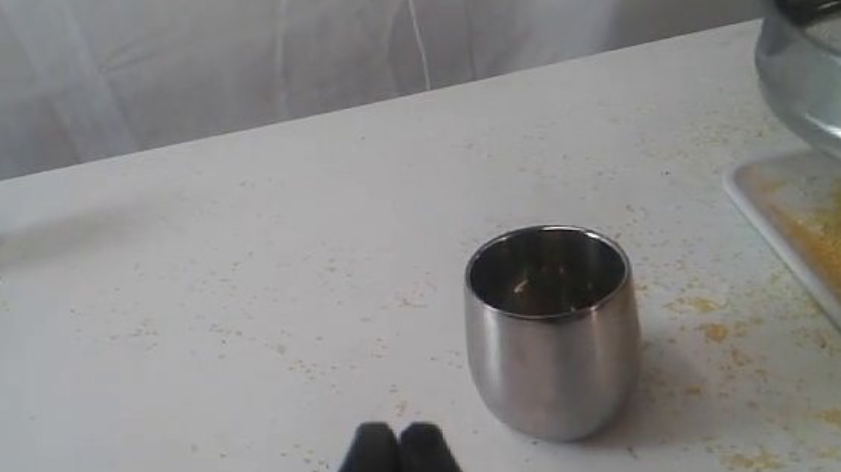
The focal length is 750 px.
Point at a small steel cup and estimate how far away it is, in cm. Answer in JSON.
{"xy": [550, 330], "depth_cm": 28.2}
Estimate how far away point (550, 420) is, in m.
0.31
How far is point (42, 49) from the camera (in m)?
0.73
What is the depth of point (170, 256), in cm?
52.7
